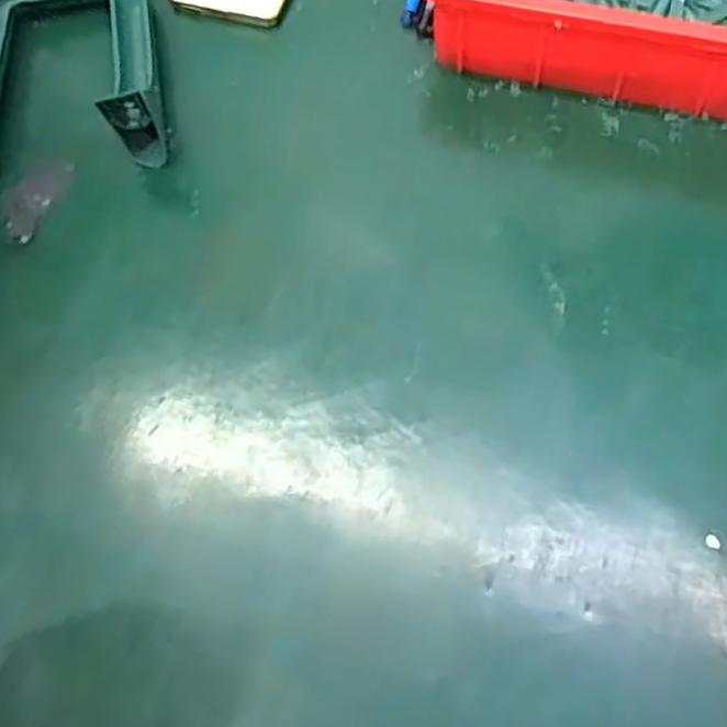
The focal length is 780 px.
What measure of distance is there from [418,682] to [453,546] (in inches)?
2.03

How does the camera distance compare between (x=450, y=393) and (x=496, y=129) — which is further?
(x=496, y=129)

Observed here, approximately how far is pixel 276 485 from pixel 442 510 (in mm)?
75

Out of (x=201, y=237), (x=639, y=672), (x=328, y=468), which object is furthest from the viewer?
(x=201, y=237)

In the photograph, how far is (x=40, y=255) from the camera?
1.384ft

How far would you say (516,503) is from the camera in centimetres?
36.3

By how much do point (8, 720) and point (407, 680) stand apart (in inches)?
6.11

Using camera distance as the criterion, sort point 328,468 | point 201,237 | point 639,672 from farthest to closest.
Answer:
1. point 201,237
2. point 328,468
3. point 639,672

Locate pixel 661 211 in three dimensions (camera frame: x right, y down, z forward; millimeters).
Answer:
(161, -82, 402)

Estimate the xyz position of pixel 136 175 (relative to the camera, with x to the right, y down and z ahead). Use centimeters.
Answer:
(-12.8, -10.8, 43.5)

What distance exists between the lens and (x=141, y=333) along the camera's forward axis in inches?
15.86

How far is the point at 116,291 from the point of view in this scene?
41.2 centimetres

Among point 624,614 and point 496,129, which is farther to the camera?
point 496,129

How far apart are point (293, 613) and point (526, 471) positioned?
0.377 ft

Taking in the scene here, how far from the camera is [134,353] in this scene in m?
0.399

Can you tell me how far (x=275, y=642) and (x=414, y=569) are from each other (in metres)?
0.063

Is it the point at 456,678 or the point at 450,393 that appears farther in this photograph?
the point at 450,393

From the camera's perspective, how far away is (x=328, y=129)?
43.9 centimetres

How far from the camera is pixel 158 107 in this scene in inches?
17.27

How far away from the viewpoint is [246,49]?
465mm

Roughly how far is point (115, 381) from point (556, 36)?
0.293 metres

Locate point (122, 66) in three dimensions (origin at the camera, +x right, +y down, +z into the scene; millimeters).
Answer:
(-146, -180, 452)

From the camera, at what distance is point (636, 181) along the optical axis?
41.0cm
